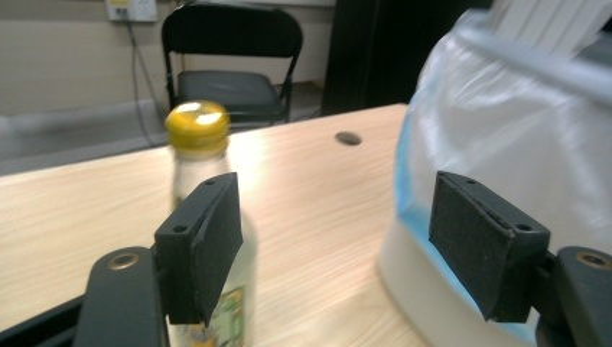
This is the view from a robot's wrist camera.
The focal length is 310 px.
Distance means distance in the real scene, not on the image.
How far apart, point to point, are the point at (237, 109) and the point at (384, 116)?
62.2 cm

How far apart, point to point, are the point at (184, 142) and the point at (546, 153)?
17.7 cm

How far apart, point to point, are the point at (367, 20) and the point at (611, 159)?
156.1 cm

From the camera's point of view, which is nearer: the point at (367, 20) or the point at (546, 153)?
the point at (546, 153)

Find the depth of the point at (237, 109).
113.1 cm

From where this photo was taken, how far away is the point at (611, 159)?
14.0 cm

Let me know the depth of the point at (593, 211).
14.4 cm

